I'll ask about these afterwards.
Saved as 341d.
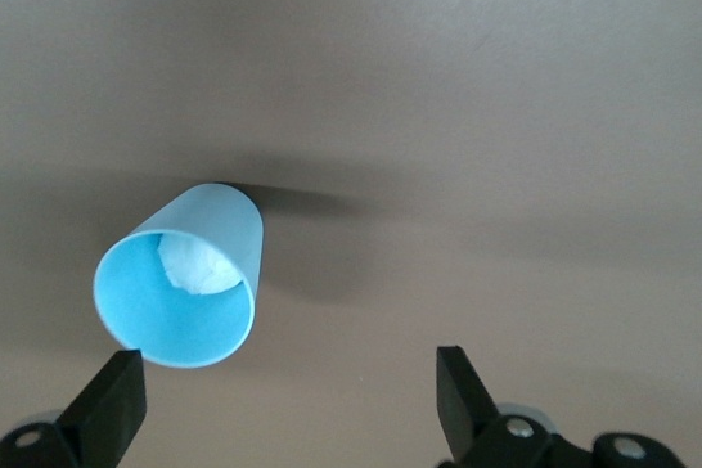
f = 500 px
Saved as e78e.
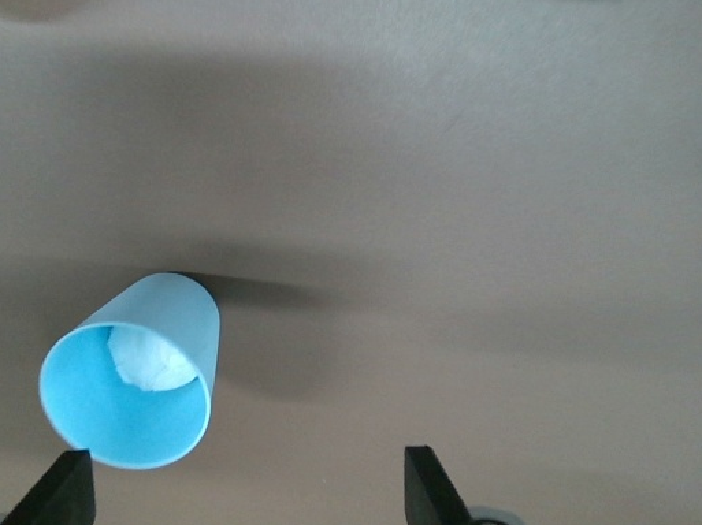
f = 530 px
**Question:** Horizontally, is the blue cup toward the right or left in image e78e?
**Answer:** left

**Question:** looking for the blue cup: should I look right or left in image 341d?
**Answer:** left

